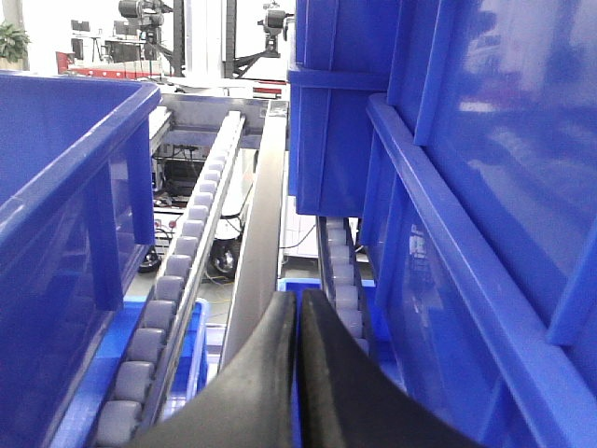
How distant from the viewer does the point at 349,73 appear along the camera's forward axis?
0.47 metres

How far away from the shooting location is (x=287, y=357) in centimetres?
8.5

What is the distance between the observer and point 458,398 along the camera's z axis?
252 mm

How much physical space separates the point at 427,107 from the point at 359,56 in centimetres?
17.7

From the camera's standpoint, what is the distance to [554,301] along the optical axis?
6.88 inches

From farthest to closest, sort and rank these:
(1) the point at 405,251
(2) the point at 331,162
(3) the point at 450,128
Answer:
(2) the point at 331,162 → (1) the point at 405,251 → (3) the point at 450,128

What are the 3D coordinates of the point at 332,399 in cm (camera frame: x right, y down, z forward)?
(0.5, 2.9, 7.0)

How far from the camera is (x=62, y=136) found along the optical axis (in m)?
0.45

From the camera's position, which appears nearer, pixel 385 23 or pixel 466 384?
pixel 466 384

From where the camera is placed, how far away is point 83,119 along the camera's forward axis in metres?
0.44

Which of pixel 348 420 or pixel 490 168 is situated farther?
pixel 490 168

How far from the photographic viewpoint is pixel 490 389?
0.704 ft

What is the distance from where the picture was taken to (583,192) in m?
0.17

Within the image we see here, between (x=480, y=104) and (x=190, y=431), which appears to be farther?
(x=480, y=104)

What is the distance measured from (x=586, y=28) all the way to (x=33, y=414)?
335mm

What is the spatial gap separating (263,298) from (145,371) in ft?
0.36

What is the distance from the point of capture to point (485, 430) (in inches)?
8.04

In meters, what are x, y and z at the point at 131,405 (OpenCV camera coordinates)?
(-0.111, 0.132, 0.310)

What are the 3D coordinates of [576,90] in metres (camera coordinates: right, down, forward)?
(0.104, -0.044, 0.174)

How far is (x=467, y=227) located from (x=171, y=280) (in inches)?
11.73

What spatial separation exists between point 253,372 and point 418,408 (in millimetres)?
27

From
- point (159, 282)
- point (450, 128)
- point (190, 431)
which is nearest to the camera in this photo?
point (190, 431)

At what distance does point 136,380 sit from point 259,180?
1.082 feet
